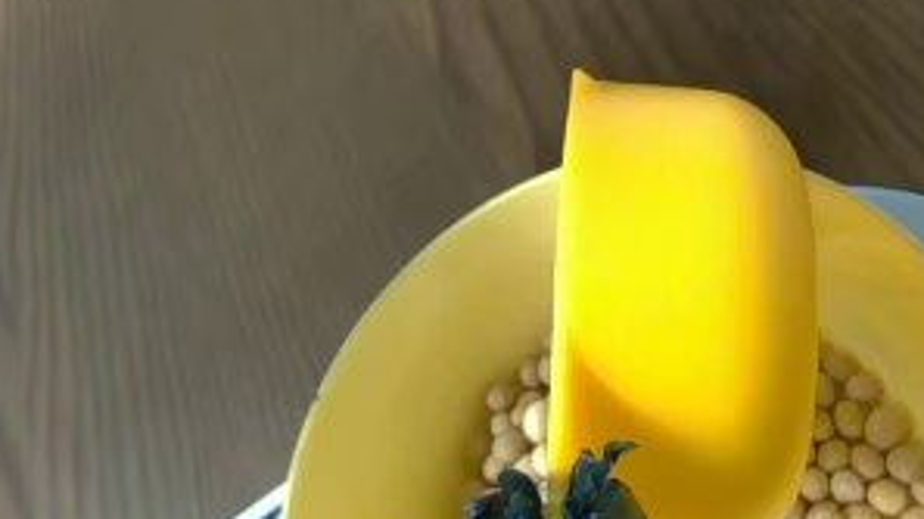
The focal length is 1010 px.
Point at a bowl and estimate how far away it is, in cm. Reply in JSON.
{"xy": [393, 436], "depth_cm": 19.4}
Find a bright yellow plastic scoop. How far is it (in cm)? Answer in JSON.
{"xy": [682, 365], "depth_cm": 10.6}
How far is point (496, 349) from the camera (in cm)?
20.7
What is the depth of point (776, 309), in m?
0.109
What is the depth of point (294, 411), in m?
0.294
